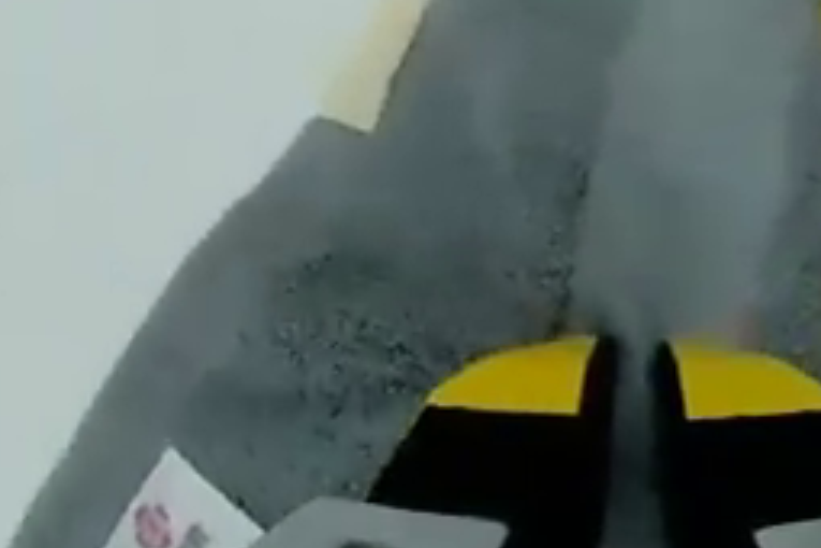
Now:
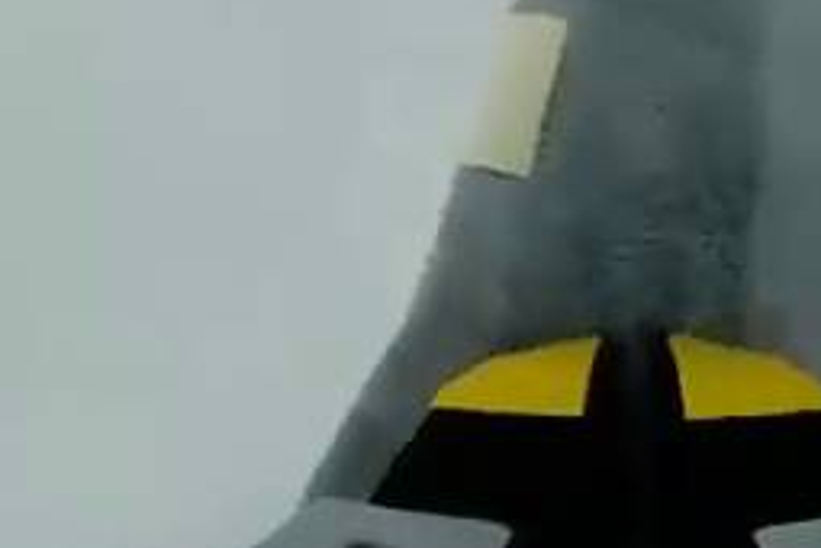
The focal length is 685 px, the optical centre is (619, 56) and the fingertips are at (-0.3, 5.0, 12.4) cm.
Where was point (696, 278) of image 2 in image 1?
[516, 249]
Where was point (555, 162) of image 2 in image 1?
[399, 122]
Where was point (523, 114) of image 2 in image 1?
[378, 71]
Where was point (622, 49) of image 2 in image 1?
[490, 20]
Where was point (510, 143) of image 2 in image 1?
[361, 98]
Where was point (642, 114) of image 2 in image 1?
[497, 84]
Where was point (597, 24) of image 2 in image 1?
out of view
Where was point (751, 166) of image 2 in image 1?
[594, 142]
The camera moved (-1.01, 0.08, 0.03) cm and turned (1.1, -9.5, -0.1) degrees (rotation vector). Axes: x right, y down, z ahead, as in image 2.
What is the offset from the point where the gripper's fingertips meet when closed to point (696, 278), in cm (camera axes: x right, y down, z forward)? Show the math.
Match in image 1: (516, 249)
Lens distortion: too large to triangulate
Estimated depth ≈ 12.7 cm
Right of the camera ≈ 1.5 cm
Down from the camera ≈ 4.3 cm
From the fingertips = (right, down, depth) − fingertips = (1.5, 4.3, 12.7) − (-0.3, 5.0, 12.4) = (1.8, -0.7, 0.3) cm
Between the fingers? yes
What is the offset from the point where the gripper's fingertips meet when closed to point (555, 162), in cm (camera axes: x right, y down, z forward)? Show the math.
Match in image 1: (399, 122)
Lens distortion: too large to triangulate
Estimated depth ≈ 14.4 cm
Right of the camera = (x − centre x) × depth / focal length = (555 − 619) × 14.4 / 685 = -1.3 cm
Down from the camera = (y − centre y) × depth / focal length = (162 − 56) × 14.4 / 685 = 2.2 cm
From the fingertips = (right, down, depth) − fingertips = (-1.3, 2.2, 14.4) − (-0.3, 5.0, 12.4) = (-1.0, -2.8, 2.0) cm
Between the fingers? no
